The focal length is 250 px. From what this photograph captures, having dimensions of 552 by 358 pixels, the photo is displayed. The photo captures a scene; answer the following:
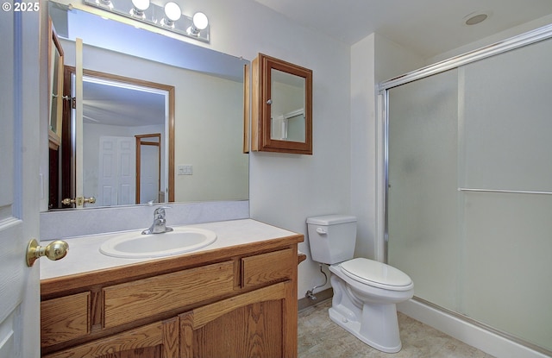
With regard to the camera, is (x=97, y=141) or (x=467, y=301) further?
(x=467, y=301)

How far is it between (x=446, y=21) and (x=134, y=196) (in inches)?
101

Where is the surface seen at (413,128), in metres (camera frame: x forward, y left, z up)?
(2.08, -1.17, 0.43)

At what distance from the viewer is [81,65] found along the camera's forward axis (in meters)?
1.20

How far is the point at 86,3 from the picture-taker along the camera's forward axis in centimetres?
123

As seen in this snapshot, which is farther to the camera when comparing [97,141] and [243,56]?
[243,56]

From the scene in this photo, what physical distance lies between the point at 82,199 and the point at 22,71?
891mm

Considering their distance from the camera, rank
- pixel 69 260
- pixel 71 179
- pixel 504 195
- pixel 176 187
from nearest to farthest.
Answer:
1. pixel 69 260
2. pixel 71 179
3. pixel 176 187
4. pixel 504 195

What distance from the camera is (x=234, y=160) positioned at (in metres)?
1.63

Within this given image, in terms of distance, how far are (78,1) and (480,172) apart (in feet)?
8.66

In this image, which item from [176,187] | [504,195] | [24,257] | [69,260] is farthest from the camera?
[504,195]

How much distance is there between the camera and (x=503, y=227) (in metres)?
1.73

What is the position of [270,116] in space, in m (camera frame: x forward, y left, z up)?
(1.65, 0.04, 0.42)

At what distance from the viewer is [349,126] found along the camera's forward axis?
2.27 meters

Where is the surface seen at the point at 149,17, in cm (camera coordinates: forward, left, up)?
(137, 71, 90)

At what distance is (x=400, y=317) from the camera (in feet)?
6.26

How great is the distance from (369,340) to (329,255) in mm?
566

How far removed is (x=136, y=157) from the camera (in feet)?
4.36

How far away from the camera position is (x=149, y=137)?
53.8 inches

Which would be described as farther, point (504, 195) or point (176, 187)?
point (504, 195)

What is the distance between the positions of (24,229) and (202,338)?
72 centimetres

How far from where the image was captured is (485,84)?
1706 millimetres

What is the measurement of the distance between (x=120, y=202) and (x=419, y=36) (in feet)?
8.67
